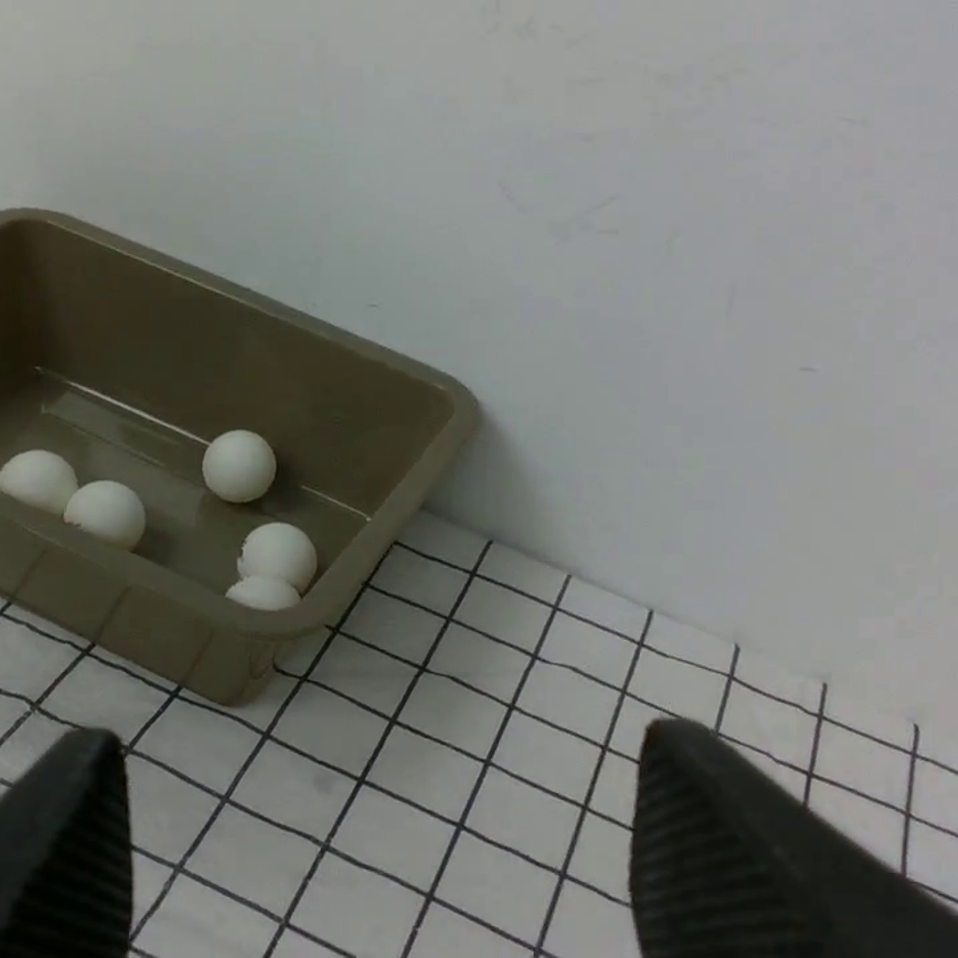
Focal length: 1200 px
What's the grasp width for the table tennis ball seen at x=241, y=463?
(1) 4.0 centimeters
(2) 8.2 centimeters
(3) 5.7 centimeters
1
